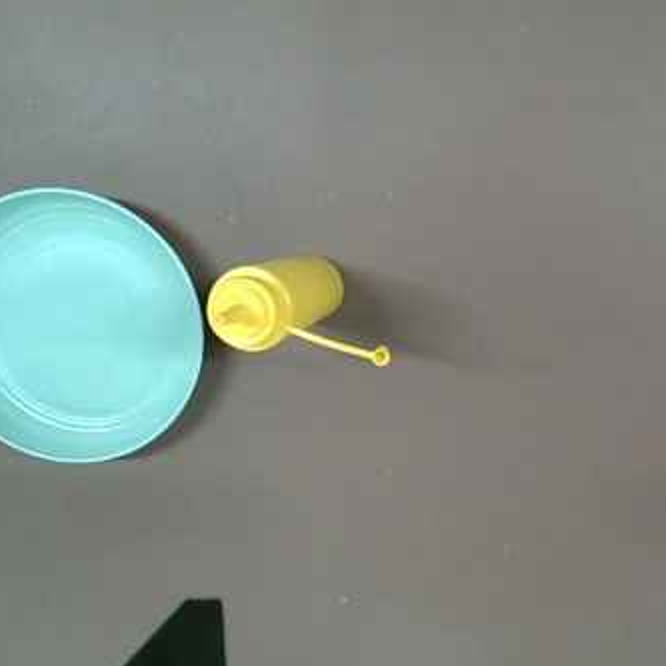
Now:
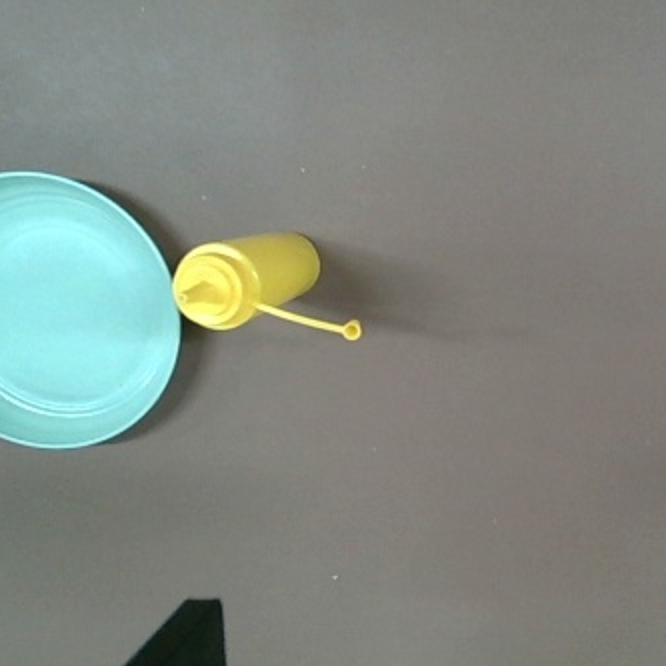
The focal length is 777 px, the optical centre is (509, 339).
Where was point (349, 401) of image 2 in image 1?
[366, 424]
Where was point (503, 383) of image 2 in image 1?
[519, 411]
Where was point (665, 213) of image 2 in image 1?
out of view
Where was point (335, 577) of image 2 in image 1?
[344, 599]
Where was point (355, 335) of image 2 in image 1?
[383, 361]
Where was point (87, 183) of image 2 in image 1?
[117, 201]
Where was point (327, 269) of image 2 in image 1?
[350, 293]
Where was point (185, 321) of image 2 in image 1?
[212, 340]
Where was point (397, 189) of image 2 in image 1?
[422, 217]
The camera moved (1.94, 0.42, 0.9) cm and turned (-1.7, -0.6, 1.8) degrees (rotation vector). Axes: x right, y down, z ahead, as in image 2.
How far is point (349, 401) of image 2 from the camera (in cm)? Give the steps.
In image 1: (366, 424)
Lens distortion: small
With the camera's turn undone = (366, 424) rotated by (1.7, 0.6, -1.8) degrees = (377, 405)
Disparity in x = 377 - 349 = 28 px
Pixels from centre = 377 - 509 = -132 px
Depth = (focal length · move right - pixels from centre · move ahead) / disparity = (777 · 1.94 - (-132) · 0.9) / 28 = (1507.38 - (-118.8)) / 28 = 1626.18 / 28 = 58.1 cm
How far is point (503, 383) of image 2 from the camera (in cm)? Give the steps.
In image 1: (519, 411)
Lens distortion: small
With the camera's turn undone = (519, 411) rotated by (1.7, 0.6, -1.8) degrees = (529, 387)
Disparity in x = 529 - 503 = 26 px
Pixels from centre = 529 - 509 = 20 px
Depth = (focal length · move right - pixels from centre · move ahead) / disparity = (777 · 1.94 - 20 · 0.9) / 26 = (1507.38 - 18) / 26 = 1489.38 / 26 = 57.3 cm
